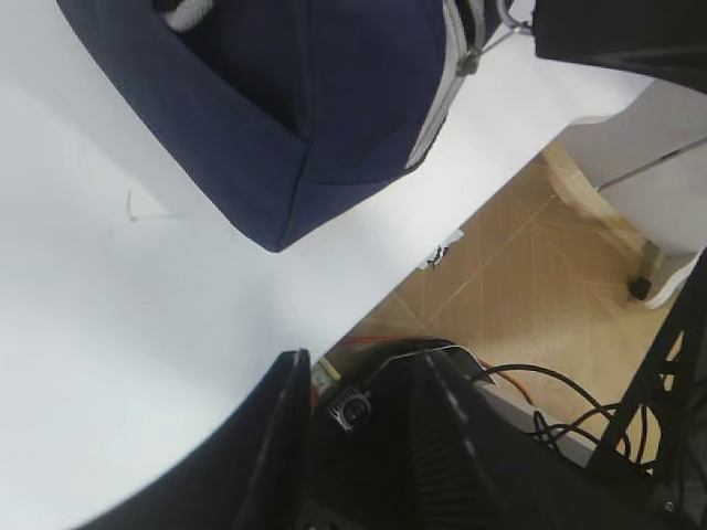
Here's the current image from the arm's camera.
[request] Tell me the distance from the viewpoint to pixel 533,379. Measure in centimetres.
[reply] Around 122.0 centimetres.
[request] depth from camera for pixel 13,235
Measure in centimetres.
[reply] Around 32.8 centimetres.
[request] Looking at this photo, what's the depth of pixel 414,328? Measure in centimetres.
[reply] Around 116.6 centimetres.
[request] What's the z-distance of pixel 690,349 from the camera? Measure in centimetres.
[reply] Around 51.0 centimetres.
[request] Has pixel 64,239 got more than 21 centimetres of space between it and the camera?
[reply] Yes.
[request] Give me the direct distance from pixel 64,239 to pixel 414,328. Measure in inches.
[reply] Around 35.6 inches.
